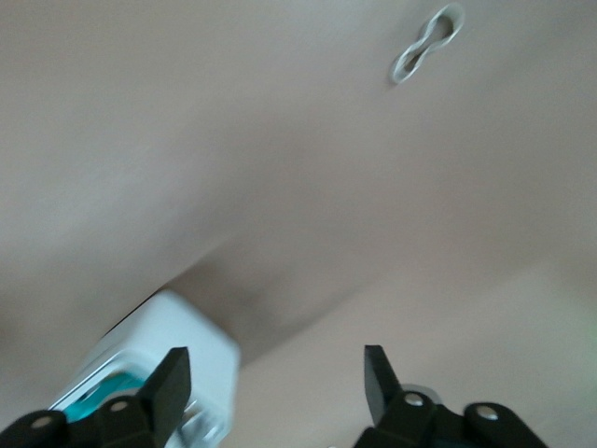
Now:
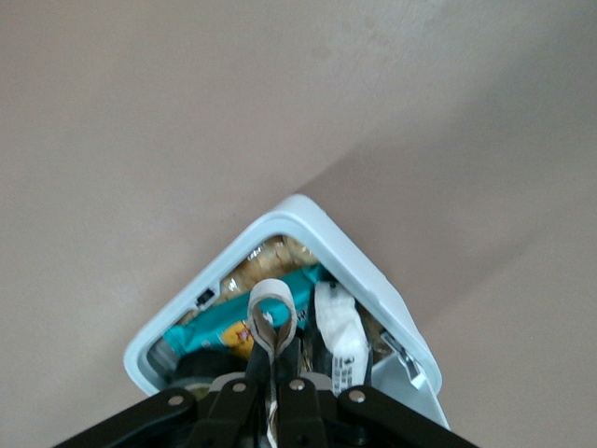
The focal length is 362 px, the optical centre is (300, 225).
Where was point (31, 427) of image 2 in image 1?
out of view
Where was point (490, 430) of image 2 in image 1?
[300, 422]
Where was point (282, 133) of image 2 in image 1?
[140, 257]
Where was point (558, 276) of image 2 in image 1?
[334, 340]
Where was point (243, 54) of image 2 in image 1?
[105, 206]
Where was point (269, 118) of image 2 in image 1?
[129, 247]
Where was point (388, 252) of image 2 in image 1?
[223, 328]
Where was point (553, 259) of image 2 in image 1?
[331, 331]
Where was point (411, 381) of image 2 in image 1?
[203, 438]
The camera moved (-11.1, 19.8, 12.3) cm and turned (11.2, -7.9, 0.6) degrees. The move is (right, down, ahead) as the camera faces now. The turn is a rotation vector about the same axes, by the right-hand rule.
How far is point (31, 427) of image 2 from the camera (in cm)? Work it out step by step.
Match in image 1: out of view, so can't triangulate
Depth ≈ 39.7 cm
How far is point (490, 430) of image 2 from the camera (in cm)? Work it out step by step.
Match in image 1: (300, 422)
Lens distortion: small
Corrected for the turn = (300, 422) rotated by (-11.2, 7.9, -0.6) degrees = (357, 529)
Shift in x = 357 − 490 = -133 px
Pixels from centre = 357 − 300 = 57 px
Depth = (focal length × move right − pixels from centre × move ahead) / shift = (362 × (-11.1) − 57 × 12.3) / (-133) = (-4018.2 − 701.1) / (-133) = -4719.3 / (-133) = 35.5 cm
